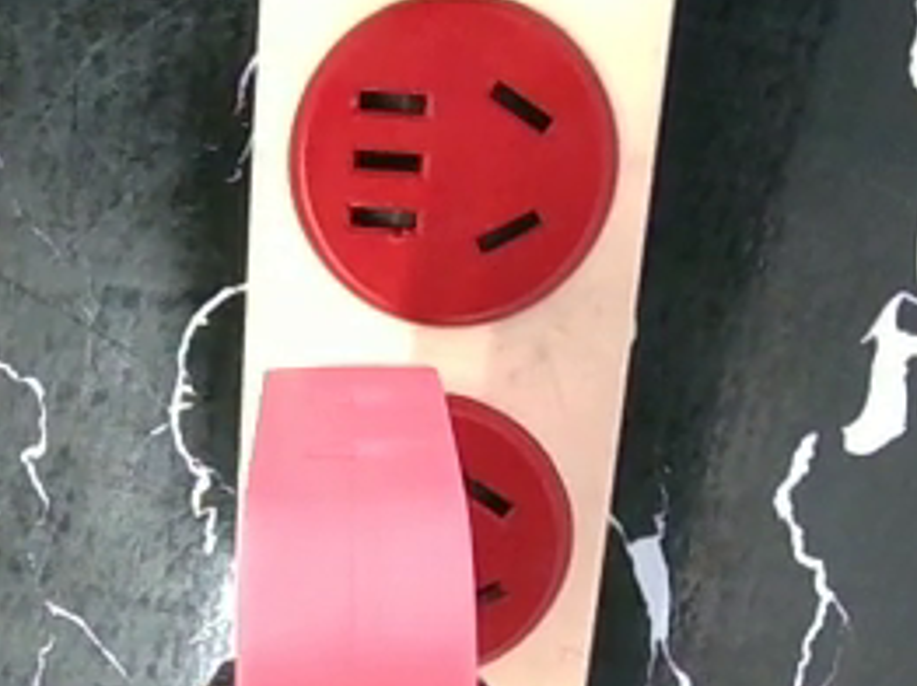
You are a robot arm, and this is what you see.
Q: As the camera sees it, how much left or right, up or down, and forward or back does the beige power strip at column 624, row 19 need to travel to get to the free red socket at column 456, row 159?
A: Left 1.8 centimetres; down 1.4 centimetres; forward 0.4 centimetres
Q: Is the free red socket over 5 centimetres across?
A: Nope
